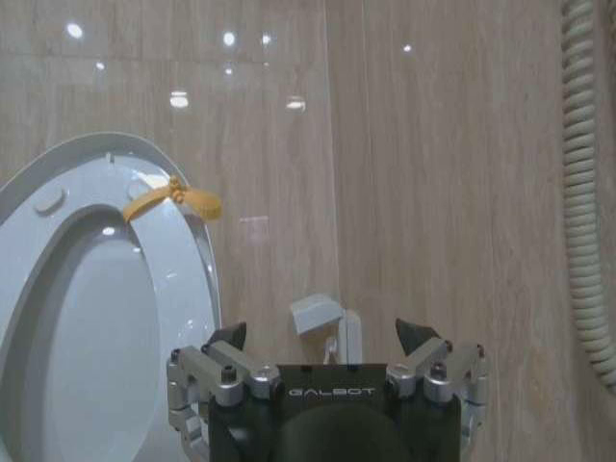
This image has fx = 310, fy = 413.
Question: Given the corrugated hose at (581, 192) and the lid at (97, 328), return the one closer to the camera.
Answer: the corrugated hose

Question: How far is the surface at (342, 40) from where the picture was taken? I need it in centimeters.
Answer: 82.7 centimeters

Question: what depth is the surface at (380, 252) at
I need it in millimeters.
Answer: 646 millimeters

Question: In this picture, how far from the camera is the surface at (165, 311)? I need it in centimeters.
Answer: 45.3 centimeters

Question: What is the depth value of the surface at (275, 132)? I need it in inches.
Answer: 33.7 inches

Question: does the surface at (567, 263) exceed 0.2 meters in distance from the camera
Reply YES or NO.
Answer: YES

